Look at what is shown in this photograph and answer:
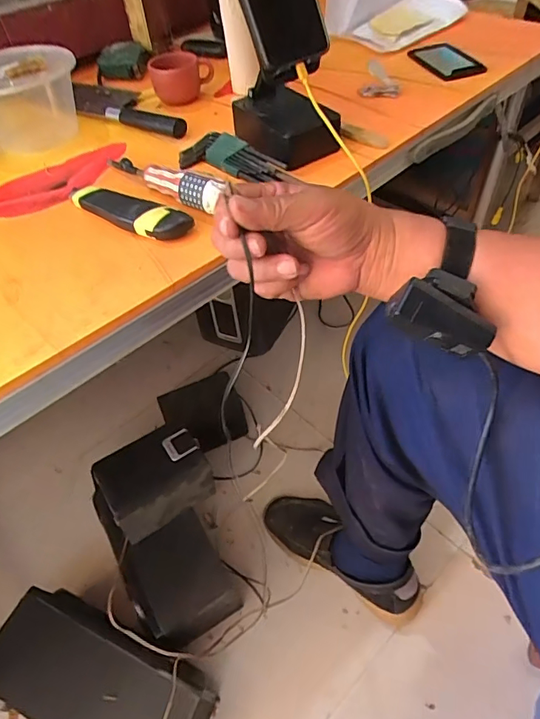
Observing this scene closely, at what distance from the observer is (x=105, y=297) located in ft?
1.27

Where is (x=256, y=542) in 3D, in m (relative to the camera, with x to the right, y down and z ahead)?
(-0.023, 0.308, 0.772)

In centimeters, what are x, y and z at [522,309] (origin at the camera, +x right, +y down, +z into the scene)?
(17.3, -3.4, 31.7)

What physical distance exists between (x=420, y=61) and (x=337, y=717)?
90.9cm

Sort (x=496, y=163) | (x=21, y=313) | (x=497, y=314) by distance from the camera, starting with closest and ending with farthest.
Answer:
(x=497, y=314) < (x=21, y=313) < (x=496, y=163)

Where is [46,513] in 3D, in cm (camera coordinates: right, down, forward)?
(-39.2, 27.1, 80.8)

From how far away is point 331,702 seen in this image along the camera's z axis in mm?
648

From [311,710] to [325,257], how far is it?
0.64 meters

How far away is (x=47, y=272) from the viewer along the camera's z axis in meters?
0.41

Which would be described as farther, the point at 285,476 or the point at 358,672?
the point at 285,476

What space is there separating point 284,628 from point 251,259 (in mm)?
614

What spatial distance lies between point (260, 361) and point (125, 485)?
42.5 cm

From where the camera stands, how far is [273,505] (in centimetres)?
78.8

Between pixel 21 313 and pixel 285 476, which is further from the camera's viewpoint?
pixel 285 476

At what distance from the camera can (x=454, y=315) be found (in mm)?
306

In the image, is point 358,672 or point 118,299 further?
point 358,672

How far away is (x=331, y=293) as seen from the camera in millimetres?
360

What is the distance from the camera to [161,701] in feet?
1.78

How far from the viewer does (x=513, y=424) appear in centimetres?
35.6

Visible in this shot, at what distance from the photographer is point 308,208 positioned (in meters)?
0.30

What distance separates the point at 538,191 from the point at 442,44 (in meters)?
0.75

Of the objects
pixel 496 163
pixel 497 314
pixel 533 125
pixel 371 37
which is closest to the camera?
pixel 497 314

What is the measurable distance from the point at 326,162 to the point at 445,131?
172mm
